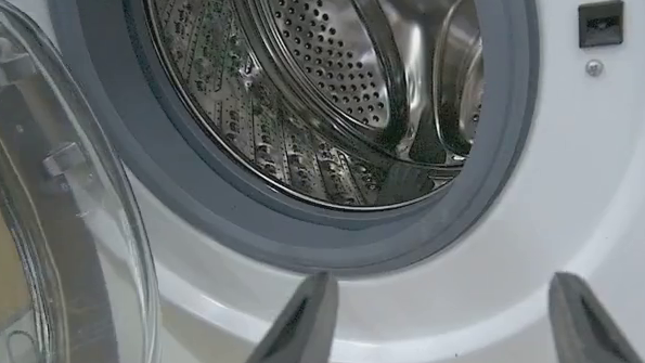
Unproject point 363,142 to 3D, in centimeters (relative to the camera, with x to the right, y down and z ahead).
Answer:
(5.9, -5.5, 77.5)

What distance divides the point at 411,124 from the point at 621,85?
0.495 m

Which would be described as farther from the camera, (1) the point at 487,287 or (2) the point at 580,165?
(1) the point at 487,287

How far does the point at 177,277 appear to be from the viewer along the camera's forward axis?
0.514 m

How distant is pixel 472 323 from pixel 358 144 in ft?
1.384

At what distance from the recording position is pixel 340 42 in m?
0.747

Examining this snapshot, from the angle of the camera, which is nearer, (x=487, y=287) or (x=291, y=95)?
(x=487, y=287)

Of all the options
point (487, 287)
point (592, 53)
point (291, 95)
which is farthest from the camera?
point (291, 95)

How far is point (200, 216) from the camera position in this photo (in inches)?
18.38

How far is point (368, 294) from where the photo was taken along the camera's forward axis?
42.3 centimetres

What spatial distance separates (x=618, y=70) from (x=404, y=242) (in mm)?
183

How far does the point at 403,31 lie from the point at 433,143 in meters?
0.155

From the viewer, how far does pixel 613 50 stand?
0.871 ft

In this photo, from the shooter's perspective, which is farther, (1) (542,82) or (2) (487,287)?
(2) (487,287)

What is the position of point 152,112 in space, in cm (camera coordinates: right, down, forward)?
(-13.3, -5.4, 47.4)

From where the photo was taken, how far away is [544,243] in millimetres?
331

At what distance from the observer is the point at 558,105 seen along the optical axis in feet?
0.958

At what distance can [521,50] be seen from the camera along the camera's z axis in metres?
0.287

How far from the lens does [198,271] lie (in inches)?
19.68

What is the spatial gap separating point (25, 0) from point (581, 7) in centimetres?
37.5

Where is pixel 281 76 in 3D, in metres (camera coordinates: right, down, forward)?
(-0.052, -0.140, 0.773)

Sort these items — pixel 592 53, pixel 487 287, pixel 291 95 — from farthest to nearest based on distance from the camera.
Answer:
pixel 291 95
pixel 487 287
pixel 592 53

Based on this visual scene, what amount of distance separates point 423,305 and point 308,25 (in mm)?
467
